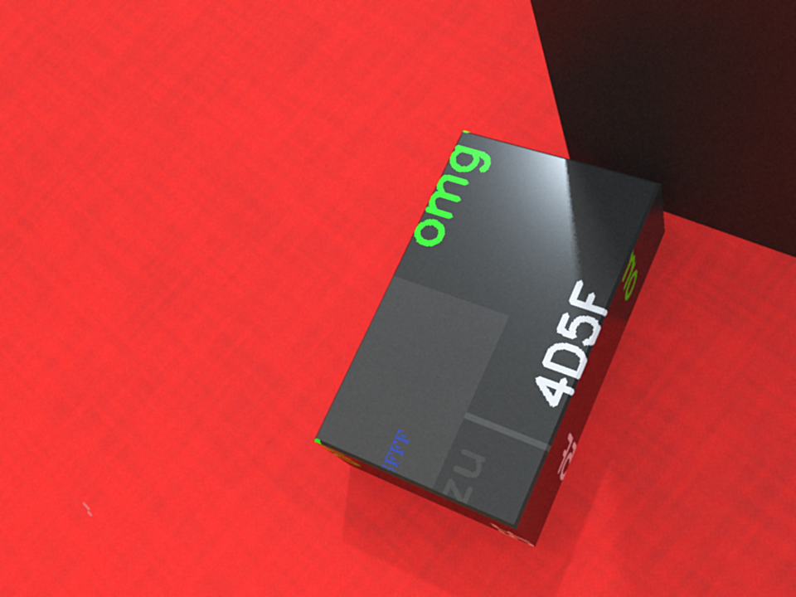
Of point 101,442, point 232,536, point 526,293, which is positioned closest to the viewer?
point 526,293

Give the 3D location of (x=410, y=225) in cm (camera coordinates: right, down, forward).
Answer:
(0.4, -2.2, 30.2)

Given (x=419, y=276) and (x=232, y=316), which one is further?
(x=232, y=316)

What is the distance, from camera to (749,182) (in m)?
0.241

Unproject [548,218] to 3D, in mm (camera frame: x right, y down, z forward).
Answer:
(39, -21, 256)

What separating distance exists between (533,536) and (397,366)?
55 millimetres

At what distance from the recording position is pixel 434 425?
0.800ft

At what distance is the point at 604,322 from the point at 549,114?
8.6cm

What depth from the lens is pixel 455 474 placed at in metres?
0.238

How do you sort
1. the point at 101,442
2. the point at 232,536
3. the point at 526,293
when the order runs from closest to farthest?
the point at 526,293, the point at 232,536, the point at 101,442

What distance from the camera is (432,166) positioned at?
308mm

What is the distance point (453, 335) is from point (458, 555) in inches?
2.34

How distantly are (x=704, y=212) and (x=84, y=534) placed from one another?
0.202 m

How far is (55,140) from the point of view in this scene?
356 millimetres

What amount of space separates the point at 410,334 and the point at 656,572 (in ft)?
0.281

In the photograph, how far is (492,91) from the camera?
31.2 cm

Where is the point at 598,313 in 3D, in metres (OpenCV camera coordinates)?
(0.049, 0.004, 0.243)

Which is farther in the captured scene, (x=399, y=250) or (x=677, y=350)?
(x=399, y=250)

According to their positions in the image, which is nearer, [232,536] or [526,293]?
[526,293]

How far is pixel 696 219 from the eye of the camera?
0.275 m

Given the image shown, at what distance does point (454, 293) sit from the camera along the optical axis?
256 mm

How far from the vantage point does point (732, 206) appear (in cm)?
25.7

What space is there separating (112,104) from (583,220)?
0.188 metres
